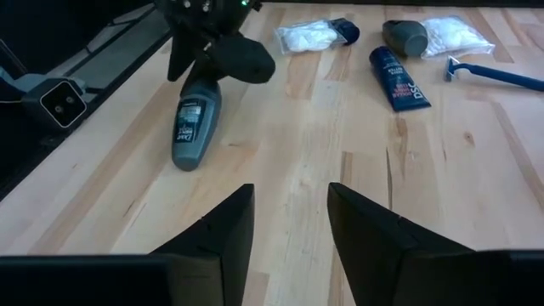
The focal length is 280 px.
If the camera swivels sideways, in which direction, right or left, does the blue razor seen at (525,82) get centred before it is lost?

right

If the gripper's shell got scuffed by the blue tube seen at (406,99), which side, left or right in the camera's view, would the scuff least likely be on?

left

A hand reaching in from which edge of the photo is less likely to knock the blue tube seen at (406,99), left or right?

left

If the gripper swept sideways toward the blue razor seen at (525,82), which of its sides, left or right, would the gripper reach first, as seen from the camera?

left

